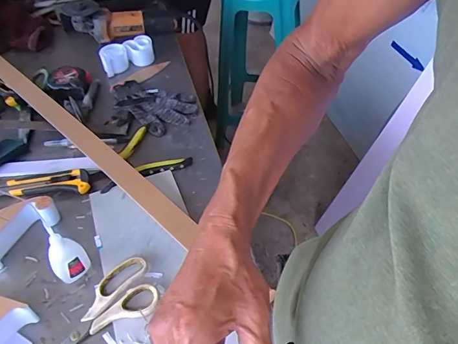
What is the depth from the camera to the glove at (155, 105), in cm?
79.3
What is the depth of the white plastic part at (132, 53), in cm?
91.5
